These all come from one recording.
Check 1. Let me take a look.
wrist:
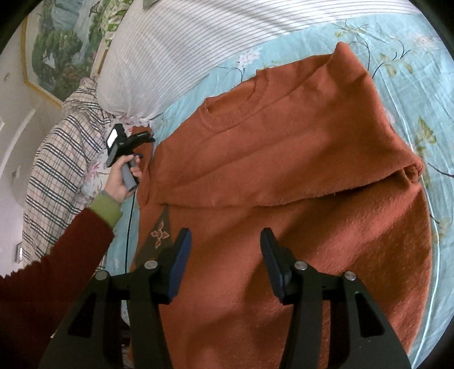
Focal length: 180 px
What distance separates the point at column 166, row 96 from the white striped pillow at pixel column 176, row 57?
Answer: 16.2cm
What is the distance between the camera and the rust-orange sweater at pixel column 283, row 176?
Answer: 17.6cm
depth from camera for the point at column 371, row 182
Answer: 10.4cm
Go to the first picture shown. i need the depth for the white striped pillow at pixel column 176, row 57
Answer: 35.8cm
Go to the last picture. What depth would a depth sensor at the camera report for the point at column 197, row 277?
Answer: 19.6cm
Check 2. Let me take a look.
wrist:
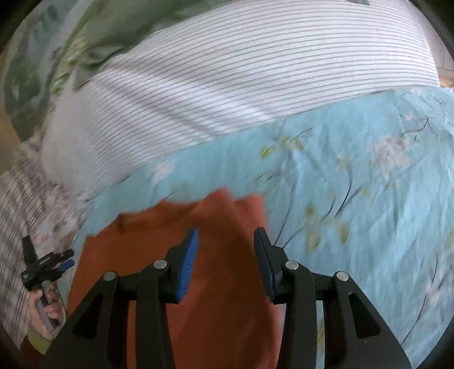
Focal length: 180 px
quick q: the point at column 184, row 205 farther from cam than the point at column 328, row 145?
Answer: yes
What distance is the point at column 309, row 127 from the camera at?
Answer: 22.6cm
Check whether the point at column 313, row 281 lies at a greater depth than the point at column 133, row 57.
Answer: no
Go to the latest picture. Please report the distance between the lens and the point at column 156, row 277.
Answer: 6.6cm
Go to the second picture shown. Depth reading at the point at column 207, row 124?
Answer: 30.1cm
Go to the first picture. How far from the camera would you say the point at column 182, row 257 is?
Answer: 9.2cm
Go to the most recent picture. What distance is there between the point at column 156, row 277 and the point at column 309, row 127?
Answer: 25.4cm
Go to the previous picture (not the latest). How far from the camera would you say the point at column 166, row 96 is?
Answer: 49.8cm
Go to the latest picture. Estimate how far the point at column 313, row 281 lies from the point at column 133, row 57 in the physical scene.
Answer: 38.7cm
